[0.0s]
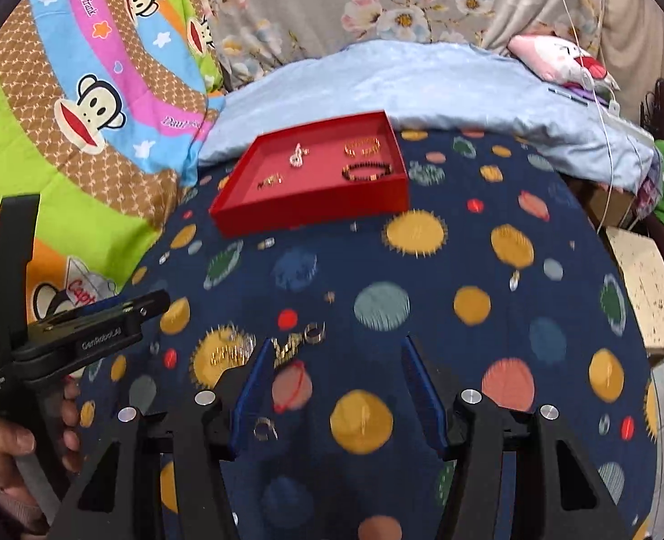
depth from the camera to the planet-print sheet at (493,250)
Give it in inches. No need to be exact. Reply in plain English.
The planet-print sheet at (493,250) sits 10 inches from the camera.

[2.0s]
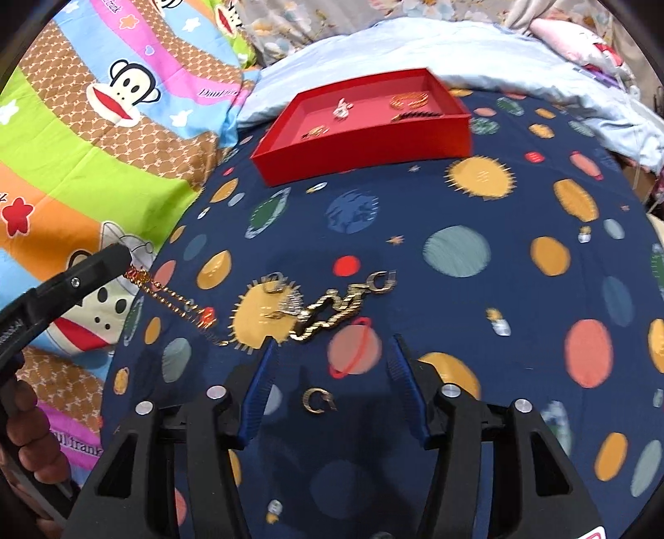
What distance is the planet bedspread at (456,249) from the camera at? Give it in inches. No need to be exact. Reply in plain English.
The planet bedspread at (456,249) sits 7 inches from the camera.

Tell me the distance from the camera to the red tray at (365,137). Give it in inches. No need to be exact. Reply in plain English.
In camera coordinates, the red tray at (365,137) has a depth of 9 inches.

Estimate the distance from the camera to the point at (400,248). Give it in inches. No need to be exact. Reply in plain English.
The distance between the lens and the point at (400,248) is 8 inches.

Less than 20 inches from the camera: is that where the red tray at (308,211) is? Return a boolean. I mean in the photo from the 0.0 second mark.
true

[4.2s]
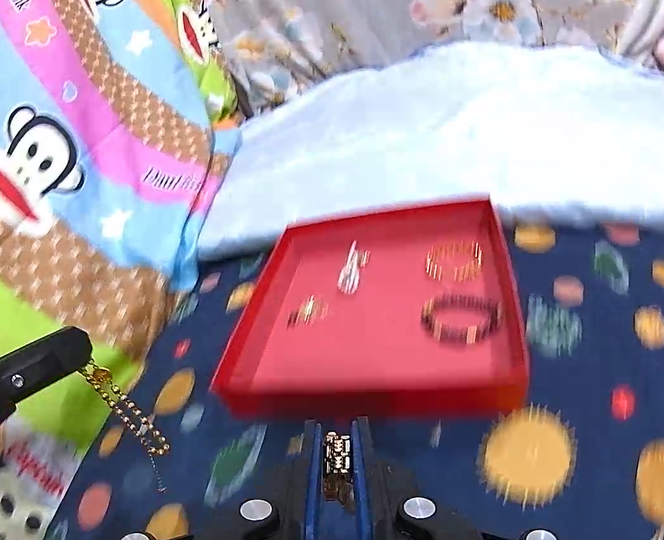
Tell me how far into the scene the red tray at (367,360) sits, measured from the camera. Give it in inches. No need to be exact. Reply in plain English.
The red tray at (367,360) has a depth from the camera of 13 inches.

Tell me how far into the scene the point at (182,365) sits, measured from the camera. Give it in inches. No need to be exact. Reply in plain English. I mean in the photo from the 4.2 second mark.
The range from the camera to the point at (182,365) is 16 inches.

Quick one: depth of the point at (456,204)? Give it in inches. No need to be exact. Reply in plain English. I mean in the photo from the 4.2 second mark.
The estimated depth of the point at (456,204) from the camera is 16 inches.

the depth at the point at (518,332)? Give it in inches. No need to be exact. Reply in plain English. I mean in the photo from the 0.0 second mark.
Measured from the camera, the point at (518,332) is 8 inches away.

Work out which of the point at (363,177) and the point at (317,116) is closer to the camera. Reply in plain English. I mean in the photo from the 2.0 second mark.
Weighing the point at (363,177) against the point at (317,116) for camera distance, the nearer is the point at (363,177).

